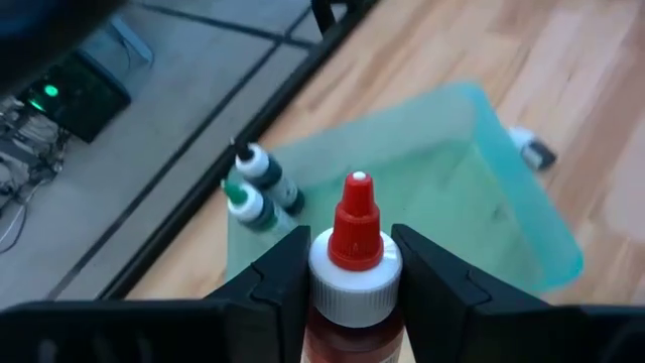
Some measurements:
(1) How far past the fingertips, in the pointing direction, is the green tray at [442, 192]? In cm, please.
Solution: 20.1 centimeters
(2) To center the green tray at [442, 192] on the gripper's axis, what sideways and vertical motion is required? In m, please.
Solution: Right: 0.105 meters / down: 0.060 meters
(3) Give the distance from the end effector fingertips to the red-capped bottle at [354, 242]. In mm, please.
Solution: 27 millimeters
